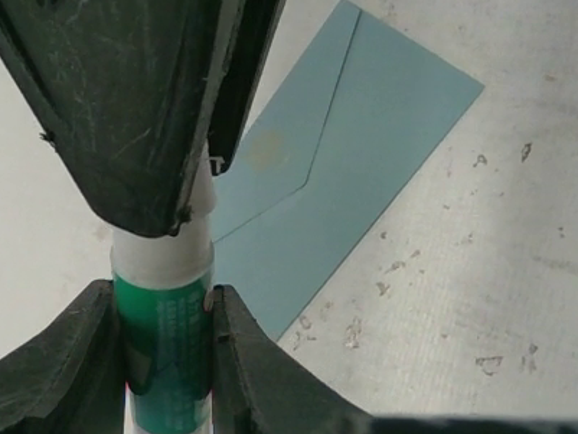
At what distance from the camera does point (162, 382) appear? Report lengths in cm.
12.5 cm
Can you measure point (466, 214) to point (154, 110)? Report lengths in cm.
32.8 cm
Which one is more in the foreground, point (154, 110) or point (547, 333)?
point (154, 110)
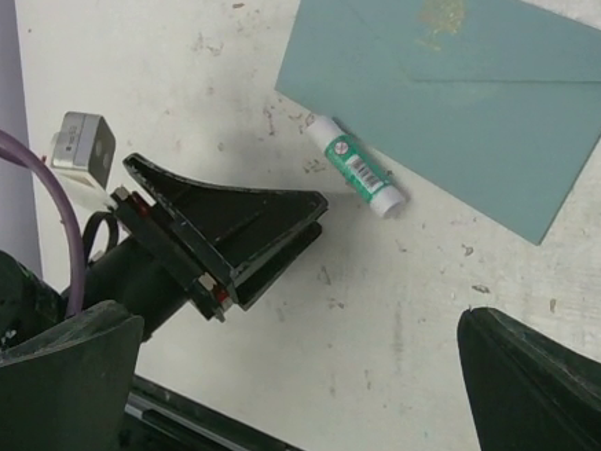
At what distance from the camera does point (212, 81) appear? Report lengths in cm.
48.9 cm
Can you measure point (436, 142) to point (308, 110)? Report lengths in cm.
10.5 cm
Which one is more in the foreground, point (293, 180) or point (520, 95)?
point (520, 95)
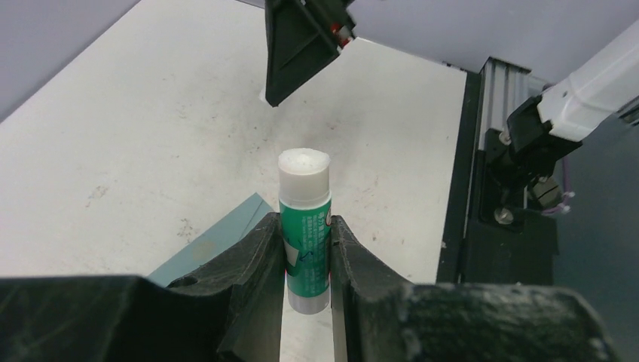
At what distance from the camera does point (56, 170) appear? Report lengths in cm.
47.4 cm
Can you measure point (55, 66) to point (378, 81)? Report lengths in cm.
57.9 cm
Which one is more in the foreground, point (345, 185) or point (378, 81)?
point (345, 185)
